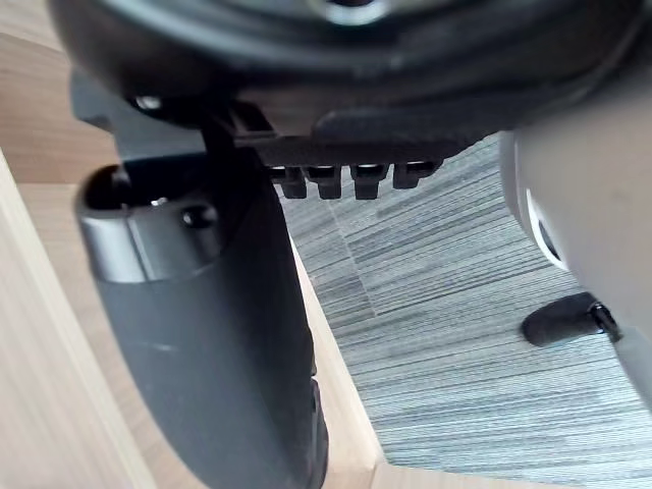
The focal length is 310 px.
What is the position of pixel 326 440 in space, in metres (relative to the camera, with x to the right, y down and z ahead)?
(-0.002, 0.056, 0.091)

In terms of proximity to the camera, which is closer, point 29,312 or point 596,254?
point 596,254

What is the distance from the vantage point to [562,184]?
7.5cm

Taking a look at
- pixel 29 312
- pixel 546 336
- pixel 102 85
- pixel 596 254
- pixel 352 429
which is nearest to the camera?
pixel 102 85

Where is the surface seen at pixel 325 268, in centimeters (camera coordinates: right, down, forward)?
(-1.7, 4.5, 69.6)

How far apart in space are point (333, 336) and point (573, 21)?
2.357ft

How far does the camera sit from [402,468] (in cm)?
64.5

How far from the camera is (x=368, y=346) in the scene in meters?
0.69

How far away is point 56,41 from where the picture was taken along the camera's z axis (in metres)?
0.36

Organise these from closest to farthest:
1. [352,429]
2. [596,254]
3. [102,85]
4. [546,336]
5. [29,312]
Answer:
[102,85], [596,254], [29,312], [546,336], [352,429]

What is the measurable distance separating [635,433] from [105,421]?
0.80 meters

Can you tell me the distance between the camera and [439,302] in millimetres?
612

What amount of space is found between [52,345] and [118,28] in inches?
14.81

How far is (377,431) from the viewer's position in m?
0.72

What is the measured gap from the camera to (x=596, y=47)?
4.4 cm

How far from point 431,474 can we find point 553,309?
1.322 ft

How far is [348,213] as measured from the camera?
65.3cm

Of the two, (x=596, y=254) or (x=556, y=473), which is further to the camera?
(x=556, y=473)

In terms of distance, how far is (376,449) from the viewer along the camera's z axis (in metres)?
0.70

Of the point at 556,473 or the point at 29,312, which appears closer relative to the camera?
the point at 29,312

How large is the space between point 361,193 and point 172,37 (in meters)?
0.11

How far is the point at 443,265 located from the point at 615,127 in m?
0.57

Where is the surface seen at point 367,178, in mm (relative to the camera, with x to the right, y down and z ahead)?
(13, -26, 116)
